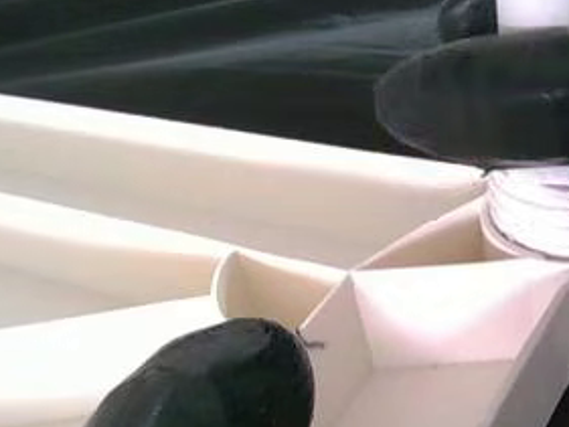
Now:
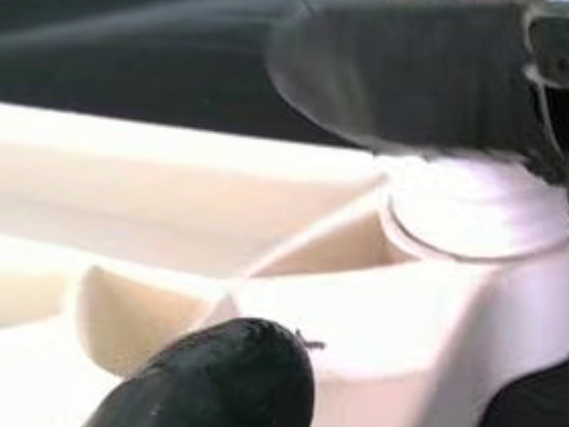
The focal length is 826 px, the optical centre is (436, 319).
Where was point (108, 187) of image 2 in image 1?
[241, 190]
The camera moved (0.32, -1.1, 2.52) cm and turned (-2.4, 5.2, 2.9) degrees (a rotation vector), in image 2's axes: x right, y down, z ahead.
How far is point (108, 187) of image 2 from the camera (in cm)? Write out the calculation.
In image 1: (241, 190)
Lens distortion: small
Corrected for the turn = (241, 190) rotated by (2.4, -5.2, -2.9) degrees = (151, 163)
Parallax in x = 151 - 108 = 43 px
Pixels from centre = 151 - 436 = -285 px
Depth = (focal length * move right - pixels from centre * move ahead) / parallax = (826 * 0.32 - (-285) * 2.52) / 43 = (264.32 - (-718.2)) / 43 = 982.52 / 43 = 22.8 cm
